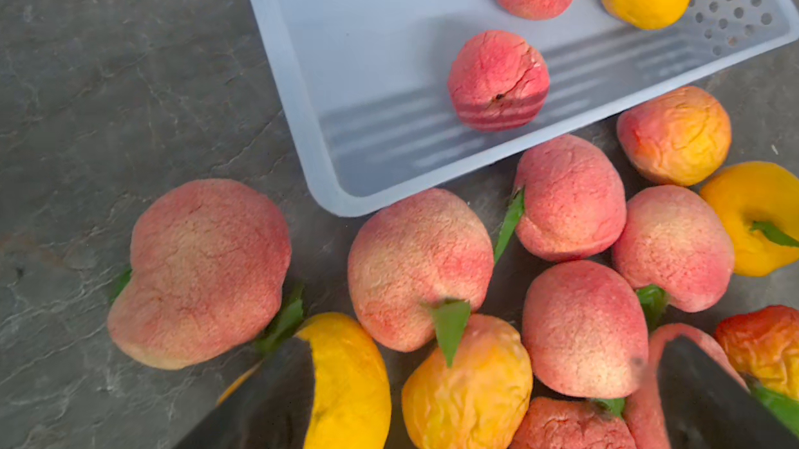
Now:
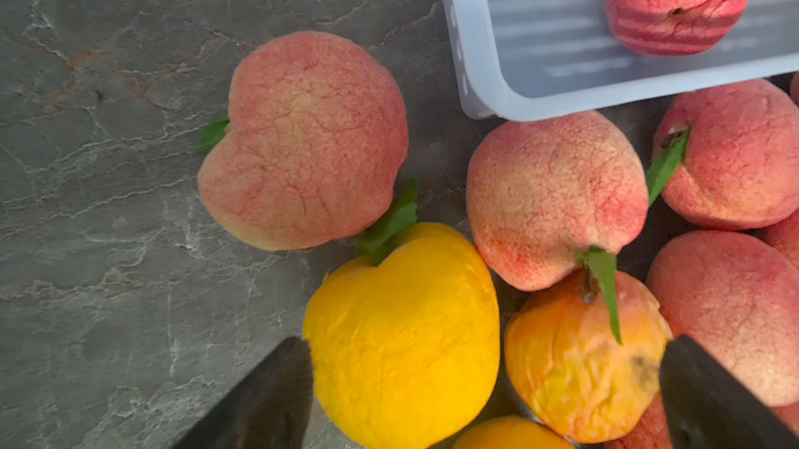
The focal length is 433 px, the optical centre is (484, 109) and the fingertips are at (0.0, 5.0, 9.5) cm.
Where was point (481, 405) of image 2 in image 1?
out of view
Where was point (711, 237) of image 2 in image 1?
[557, 268]
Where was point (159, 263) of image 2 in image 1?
[82, 410]
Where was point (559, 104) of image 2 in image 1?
[393, 194]
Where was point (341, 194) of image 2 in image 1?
[228, 306]
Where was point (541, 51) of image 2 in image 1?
[402, 150]
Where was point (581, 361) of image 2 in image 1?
[447, 397]
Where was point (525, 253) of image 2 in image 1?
[388, 318]
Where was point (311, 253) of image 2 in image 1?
[223, 367]
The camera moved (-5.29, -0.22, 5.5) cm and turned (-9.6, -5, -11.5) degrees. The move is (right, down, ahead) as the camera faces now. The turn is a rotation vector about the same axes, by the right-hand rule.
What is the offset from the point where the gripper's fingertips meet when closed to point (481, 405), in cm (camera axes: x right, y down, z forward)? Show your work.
Match in image 1: out of view, so can't triangulate
Depth by eye ≈ 15.2 cm
Right of the camera ≈ -0.1 cm
Down from the camera ≈ 9.7 cm
From the fingertips = (right, down, depth) - fingertips = (-0.1, 9.7, 15.2) - (0.0, 5.0, 9.5) = (-0.1, 4.7, 5.7) cm
Would the fingertips close on that exact spot? no
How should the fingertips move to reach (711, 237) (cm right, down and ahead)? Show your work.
Match in image 1: (557, 268)
Lens distortion: small
Corrected for the turn = (557, 268) rotated by (9.6, 5, 11.5) degrees = (567, 206)
Parallax in x = 567 - 711 = -144 px
Pixels from centre = 567 - 484 = 83 px
Depth = (focal length · move right - pixels from centre · move ahead) / parallax = (433 · (-5.29) - 83 · 5.5) / (-144) = (-2290.57 - 456.5) / (-144) = -2747.07 / (-144) = 19.1 cm
Right of the camera ≈ 10.1 cm
Down from the camera ≈ 5.3 cm
From the fingertips = (right, down, depth) - fingertips = (10.1, 5.3, 19.1) - (0.0, 5.0, 9.5) = (10.1, 0.3, 9.6) cm
Would the fingertips close on that exact spot? no
